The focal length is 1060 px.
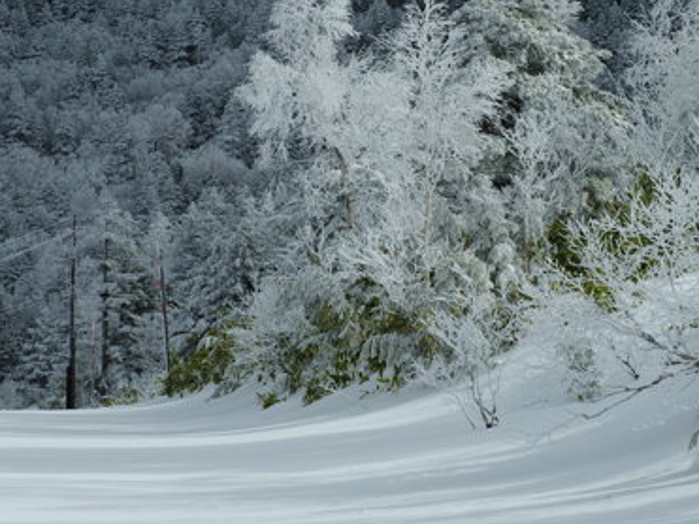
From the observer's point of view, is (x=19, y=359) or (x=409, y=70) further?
(x=19, y=359)

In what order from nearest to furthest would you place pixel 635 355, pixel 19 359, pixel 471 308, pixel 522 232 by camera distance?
pixel 635 355
pixel 471 308
pixel 522 232
pixel 19 359

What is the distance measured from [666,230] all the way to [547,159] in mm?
10407

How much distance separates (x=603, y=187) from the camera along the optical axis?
22.1 meters

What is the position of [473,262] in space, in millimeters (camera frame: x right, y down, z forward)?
(2495, 5, 21083)

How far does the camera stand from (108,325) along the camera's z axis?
60.3 m

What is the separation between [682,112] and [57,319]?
173 feet

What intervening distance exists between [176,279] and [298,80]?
35.1m

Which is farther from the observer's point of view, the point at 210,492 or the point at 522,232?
the point at 522,232

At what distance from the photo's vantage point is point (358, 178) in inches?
953

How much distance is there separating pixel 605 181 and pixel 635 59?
2.67 m

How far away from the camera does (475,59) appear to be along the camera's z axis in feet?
74.7

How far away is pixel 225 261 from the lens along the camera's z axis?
153 feet

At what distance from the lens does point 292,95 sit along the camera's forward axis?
24.1 m

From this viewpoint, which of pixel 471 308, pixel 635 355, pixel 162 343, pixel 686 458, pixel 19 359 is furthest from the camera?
pixel 19 359

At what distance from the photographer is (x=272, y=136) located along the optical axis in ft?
82.7

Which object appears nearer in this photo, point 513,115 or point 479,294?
point 479,294

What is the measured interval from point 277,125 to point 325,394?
619cm

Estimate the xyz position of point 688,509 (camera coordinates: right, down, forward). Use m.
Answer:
(2.33, 1.69, 7.29)

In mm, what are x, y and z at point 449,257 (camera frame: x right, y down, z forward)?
(2004, -108, 21070)

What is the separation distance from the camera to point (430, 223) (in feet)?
70.3

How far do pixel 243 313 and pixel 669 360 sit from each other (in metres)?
26.3

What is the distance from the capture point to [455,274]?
2084 centimetres
